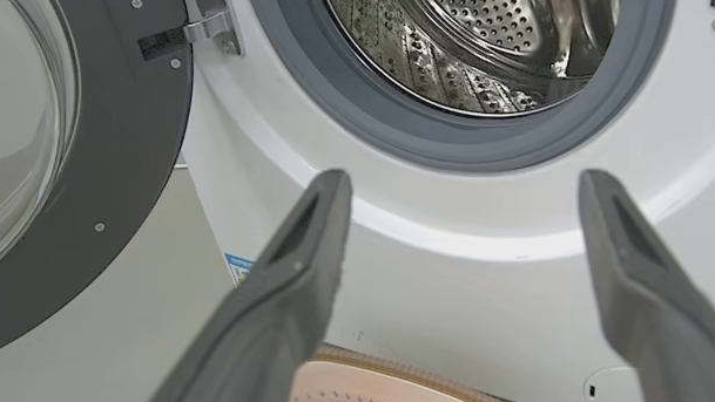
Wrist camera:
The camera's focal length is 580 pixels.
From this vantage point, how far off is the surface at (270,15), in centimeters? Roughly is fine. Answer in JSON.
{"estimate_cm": 50}
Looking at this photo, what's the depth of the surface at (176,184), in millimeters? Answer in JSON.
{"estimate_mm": 1189}
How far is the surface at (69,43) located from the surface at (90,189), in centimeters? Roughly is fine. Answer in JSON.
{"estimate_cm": 12}
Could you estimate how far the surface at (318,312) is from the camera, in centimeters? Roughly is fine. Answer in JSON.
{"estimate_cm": 9}
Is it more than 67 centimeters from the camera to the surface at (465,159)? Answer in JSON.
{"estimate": false}
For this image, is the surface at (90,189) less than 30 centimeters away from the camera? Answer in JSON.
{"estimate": false}
